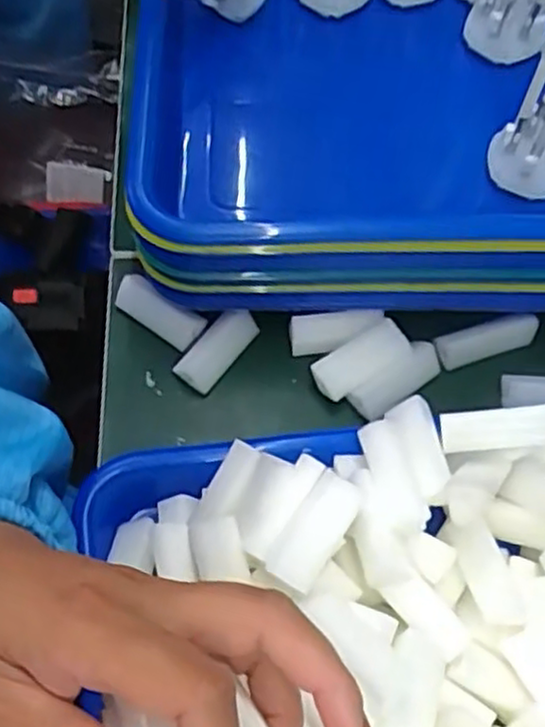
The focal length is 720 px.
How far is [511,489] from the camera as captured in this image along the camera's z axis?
12.15 inches

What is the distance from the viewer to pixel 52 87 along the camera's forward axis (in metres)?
0.829

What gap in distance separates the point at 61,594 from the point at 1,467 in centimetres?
7.8

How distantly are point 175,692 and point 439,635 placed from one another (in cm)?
14.0

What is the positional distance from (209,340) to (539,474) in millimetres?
163

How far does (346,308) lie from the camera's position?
0.354 meters

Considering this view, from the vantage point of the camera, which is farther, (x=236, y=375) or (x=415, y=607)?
(x=236, y=375)

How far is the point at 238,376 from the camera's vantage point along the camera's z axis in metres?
0.361

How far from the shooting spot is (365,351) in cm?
35.6

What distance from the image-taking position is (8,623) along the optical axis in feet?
0.597

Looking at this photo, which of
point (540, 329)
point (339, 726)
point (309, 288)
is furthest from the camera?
point (540, 329)

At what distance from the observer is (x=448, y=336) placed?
36.3 cm

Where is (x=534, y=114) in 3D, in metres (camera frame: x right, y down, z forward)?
(0.112, -0.106, 0.343)

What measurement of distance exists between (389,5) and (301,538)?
282 mm

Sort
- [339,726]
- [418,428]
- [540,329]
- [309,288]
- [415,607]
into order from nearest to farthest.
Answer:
1. [339,726]
2. [415,607]
3. [418,428]
4. [309,288]
5. [540,329]

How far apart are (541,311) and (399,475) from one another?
0.394 ft

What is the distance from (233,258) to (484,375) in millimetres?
142

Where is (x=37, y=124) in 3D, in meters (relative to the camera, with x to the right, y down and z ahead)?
(-0.322, -0.323, 1.002)

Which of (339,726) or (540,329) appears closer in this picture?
(339,726)

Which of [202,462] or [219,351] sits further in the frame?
[219,351]

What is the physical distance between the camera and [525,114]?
1.112ft

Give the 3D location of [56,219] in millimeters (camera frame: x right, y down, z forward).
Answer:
(-230, -151, 766)

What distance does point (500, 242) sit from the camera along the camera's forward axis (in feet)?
1.028
